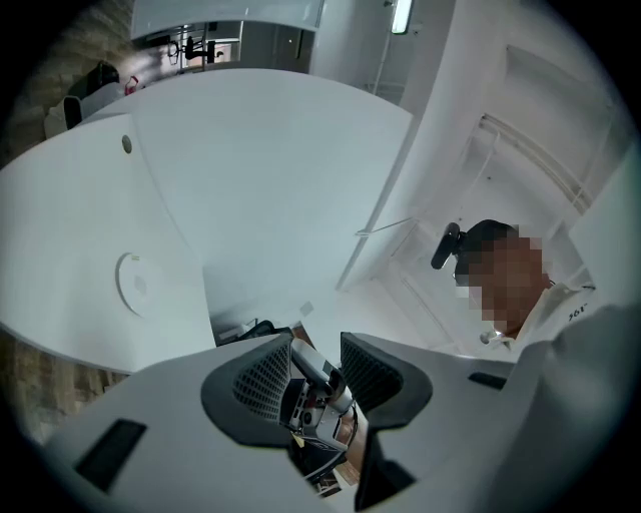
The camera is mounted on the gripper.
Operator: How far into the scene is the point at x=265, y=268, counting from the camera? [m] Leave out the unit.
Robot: 1.108
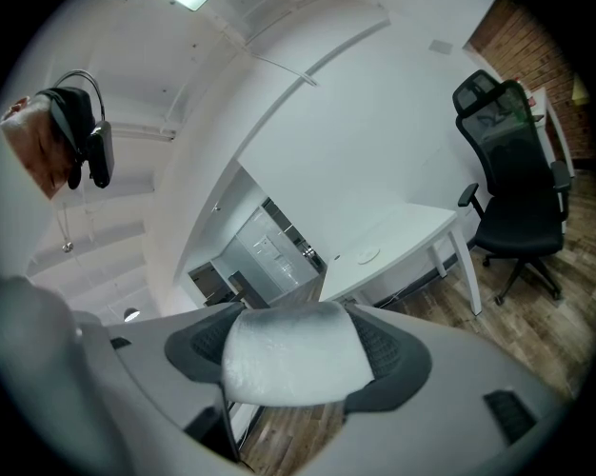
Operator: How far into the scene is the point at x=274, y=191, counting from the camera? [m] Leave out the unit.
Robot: 1.294
